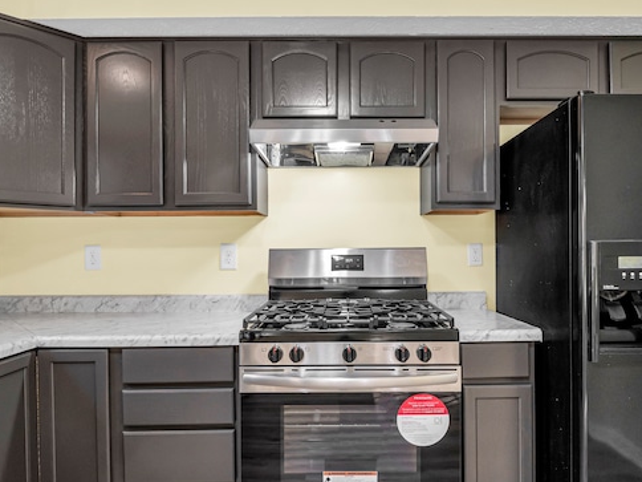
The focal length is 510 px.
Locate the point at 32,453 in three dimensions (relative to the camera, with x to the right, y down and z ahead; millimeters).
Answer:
(-1080, 797, 1952)

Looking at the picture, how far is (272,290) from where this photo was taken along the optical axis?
2.60m

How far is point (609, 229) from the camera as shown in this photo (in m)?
1.63

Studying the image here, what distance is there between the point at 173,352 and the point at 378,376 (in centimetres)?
79

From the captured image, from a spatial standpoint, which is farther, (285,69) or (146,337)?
(285,69)

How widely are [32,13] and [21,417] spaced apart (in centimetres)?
171

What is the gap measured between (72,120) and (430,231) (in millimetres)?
1770

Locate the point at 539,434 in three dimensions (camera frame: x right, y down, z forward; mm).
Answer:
(859, 762, 1958)

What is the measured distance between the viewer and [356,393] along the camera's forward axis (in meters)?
1.89

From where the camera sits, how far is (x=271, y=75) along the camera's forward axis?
2377 millimetres

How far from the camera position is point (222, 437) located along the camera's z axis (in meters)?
1.97

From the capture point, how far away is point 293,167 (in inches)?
105

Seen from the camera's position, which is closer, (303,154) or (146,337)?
(146,337)

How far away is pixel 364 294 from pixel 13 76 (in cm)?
179

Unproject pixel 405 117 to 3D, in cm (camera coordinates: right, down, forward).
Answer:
(39, -56, 235)

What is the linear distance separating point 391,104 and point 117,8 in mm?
1275

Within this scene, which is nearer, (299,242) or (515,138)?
(515,138)

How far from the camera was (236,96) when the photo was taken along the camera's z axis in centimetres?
237

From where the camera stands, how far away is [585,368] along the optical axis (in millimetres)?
1635

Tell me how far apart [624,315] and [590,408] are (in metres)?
0.32

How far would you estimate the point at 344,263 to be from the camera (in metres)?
2.59
